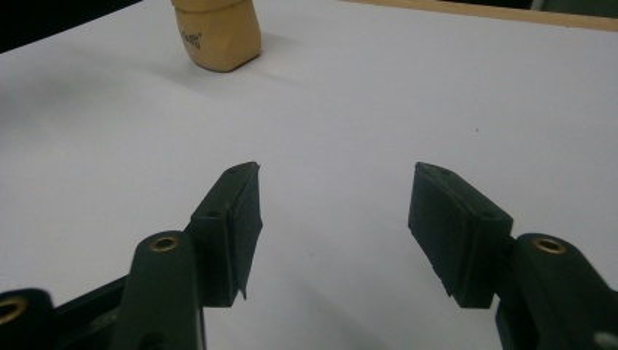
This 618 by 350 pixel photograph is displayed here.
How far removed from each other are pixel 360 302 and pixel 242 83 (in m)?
0.23

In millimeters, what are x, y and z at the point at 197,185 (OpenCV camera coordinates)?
(-72, 6, 206)

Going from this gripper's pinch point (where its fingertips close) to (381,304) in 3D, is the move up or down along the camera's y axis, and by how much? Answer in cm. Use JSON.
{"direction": "down", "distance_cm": 4.8}

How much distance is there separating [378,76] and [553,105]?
0.420 feet

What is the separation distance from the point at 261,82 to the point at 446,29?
0.20 m

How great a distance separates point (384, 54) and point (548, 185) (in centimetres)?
18.7

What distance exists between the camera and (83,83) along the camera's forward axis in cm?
33.6

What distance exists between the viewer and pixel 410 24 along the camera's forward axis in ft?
1.12

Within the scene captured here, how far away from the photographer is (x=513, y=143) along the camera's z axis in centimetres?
19.6

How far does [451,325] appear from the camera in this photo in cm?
12.8

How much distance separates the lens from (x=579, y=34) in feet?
0.92

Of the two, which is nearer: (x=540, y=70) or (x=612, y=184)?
(x=612, y=184)

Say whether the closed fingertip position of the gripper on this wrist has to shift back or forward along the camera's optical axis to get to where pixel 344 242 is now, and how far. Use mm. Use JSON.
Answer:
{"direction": "forward", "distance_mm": 50}

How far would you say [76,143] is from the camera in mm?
258

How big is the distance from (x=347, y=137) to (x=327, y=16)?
9.38 inches

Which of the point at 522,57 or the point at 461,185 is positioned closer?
the point at 461,185

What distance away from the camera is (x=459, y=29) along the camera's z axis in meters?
0.32

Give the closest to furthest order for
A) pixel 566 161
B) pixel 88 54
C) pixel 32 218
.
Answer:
1. pixel 566 161
2. pixel 32 218
3. pixel 88 54

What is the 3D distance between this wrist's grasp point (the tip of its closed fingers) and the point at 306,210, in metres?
0.07

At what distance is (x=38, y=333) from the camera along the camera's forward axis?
5.5cm

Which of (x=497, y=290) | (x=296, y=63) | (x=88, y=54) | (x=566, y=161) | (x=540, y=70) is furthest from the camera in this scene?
(x=88, y=54)

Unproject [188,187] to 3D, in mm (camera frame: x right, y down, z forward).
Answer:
(-77, 7, 206)

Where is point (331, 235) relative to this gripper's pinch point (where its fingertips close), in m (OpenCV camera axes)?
(0.004, 0.023, 0.054)

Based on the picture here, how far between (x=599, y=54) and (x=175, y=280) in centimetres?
34.3

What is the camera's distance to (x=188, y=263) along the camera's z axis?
0.213ft

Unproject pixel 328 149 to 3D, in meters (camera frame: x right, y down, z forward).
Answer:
(0.014, -0.018, 0.214)

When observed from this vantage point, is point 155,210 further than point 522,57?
No
